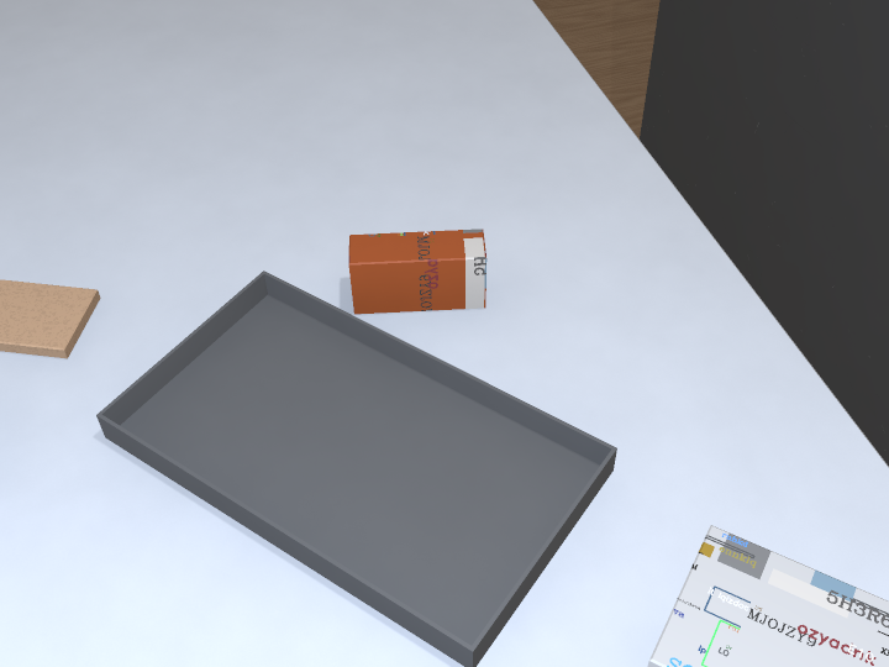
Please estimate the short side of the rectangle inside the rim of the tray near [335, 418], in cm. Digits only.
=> 12.8
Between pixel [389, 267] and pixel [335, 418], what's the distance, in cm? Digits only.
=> 9.3
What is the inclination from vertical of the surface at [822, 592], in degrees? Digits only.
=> 90
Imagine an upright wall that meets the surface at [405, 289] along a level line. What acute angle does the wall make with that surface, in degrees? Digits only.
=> 0
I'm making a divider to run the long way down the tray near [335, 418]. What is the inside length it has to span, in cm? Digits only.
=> 23.2
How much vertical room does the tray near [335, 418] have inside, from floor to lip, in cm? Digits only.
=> 1.7
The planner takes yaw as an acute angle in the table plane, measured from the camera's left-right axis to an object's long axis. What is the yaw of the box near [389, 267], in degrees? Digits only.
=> 3
